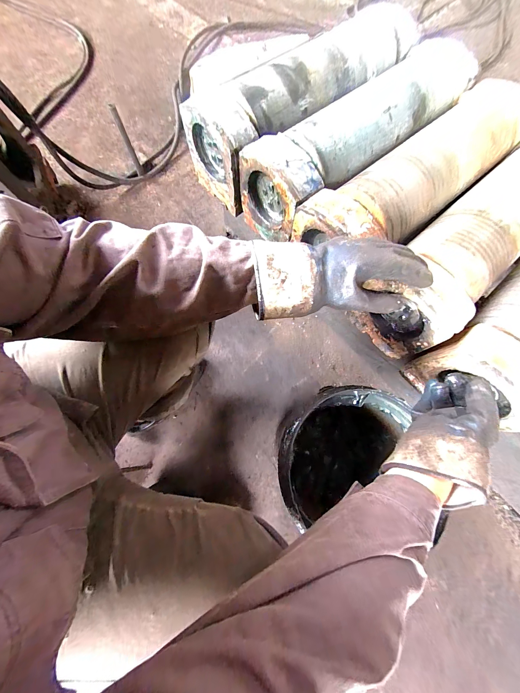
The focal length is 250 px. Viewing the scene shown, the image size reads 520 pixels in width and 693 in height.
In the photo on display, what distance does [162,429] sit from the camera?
76.6 centimetres

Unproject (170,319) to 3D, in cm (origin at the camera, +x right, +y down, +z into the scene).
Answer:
(-11.5, -3.5, 32.5)

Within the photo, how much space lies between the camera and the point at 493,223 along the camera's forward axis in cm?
41.2

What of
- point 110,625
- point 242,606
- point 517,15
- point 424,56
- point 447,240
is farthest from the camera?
point 517,15

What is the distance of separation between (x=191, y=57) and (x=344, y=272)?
1.387 metres

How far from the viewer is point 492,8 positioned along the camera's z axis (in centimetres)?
137.0

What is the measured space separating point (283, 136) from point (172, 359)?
1.412ft

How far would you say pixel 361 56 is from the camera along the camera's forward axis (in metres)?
0.515

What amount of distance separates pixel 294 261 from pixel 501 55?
2.088m

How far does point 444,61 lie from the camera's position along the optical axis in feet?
1.679

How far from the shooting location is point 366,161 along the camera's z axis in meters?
0.487

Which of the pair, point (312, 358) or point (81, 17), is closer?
point (312, 358)

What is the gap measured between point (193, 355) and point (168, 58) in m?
1.401

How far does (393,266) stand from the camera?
0.317 m

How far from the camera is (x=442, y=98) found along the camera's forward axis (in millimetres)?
528

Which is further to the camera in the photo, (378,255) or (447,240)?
(447,240)

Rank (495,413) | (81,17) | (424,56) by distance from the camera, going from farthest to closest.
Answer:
(81,17), (424,56), (495,413)

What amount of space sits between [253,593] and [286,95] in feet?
2.412

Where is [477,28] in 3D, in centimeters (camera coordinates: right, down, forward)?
(112.2, -164.5, 131.3)

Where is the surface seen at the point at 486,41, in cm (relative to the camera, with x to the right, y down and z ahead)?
(115.6, -155.6, 129.6)

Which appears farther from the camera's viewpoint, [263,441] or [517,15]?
[517,15]

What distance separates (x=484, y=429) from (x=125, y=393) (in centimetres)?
48.8

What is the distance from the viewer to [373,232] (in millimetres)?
407
